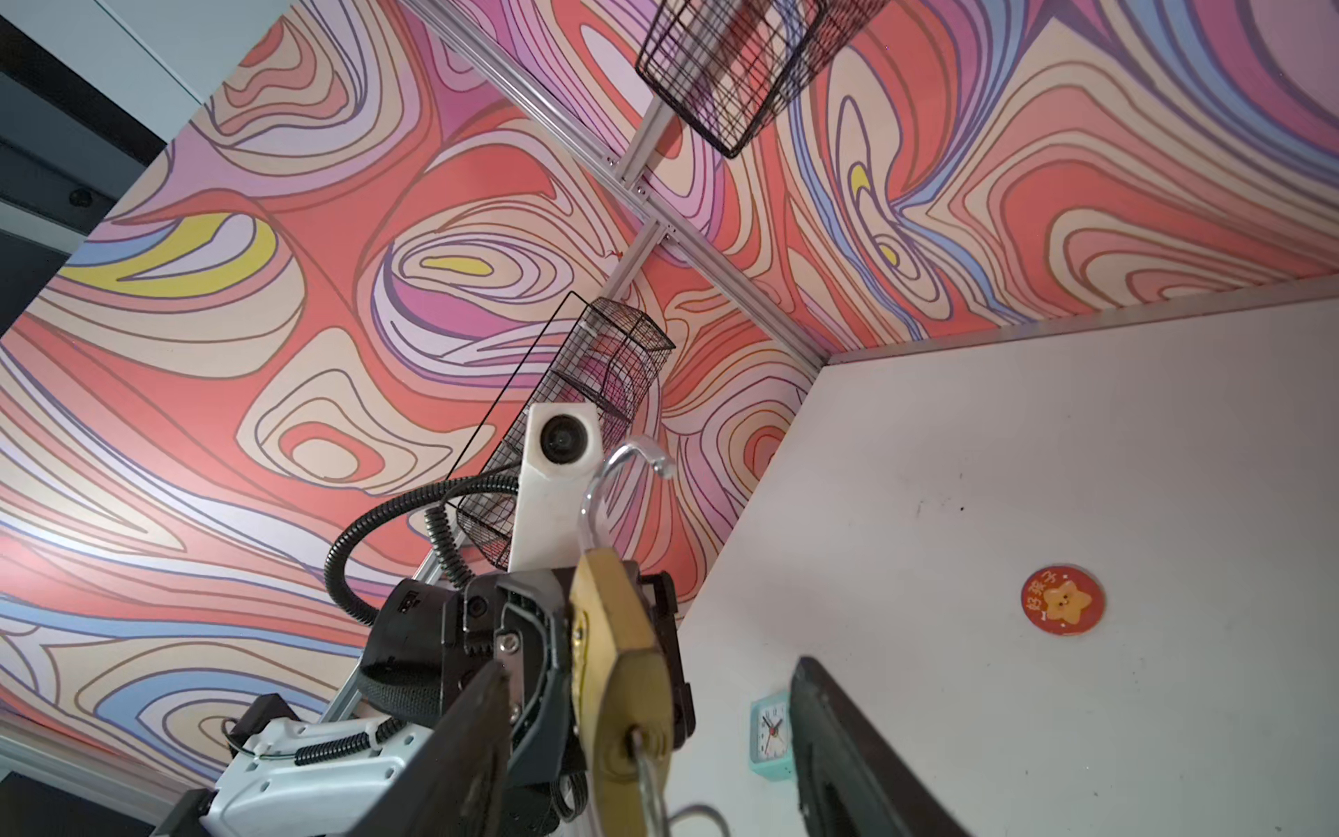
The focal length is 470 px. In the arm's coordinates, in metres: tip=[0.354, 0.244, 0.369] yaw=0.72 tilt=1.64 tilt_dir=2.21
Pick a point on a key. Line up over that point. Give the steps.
Key: at (646, 768)
Spot straight below the gripper: below the picture
Error right in the picture ≈ -0.001 m
Error up in the picture ≈ -0.014 m (as if seen from straight overhead; perspective puts the point's pixel above the landing spot)
Picture right, in the arm's axes = (cos(yaw), sin(yaw)) = (cos(0.72), sin(0.72)) = (0.752, 0.659)
Picture up, in the arm's axes = (-sin(yaw), cos(yaw)) = (-0.659, 0.752)
Move = error right · picture right + error up · picture up = -0.001 · (0.752, 0.659) + (-0.014) · (-0.659, 0.752) = (0.008, -0.011) m
Goal = tip + move = (0.354, 0.244) + (0.008, -0.011) = (0.362, 0.233) m
Length of the move = √(0.008² + (-0.011)²) = 0.014 m
Already lined up (within 0.02 m)? 0.014 < 0.02, so yes
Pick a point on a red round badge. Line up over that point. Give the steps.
Red round badge: at (1062, 600)
Spot straight below the gripper: below the picture
Error right in the picture ≈ 0.079 m
Error up in the picture ≈ 0.206 m
Picture right, in the arm's axes = (cos(yaw), sin(yaw)) = (cos(0.72), sin(0.72)) = (0.752, 0.659)
Picture up, in the arm's axes = (-sin(yaw), cos(yaw)) = (-0.659, 0.752)
Move = error right · picture right + error up · picture up = 0.079 · (0.752, 0.659) + 0.206 · (-0.659, 0.752) = (-0.076, 0.207) m
Goal = tip + move = (0.354, 0.244) + (-0.076, 0.207) = (0.278, 0.451) m
Length of the move = √((-0.076)² + 0.207²) = 0.221 m
Already lined up (within 0.02 m)? 0.221 ≥ 0.02, so no
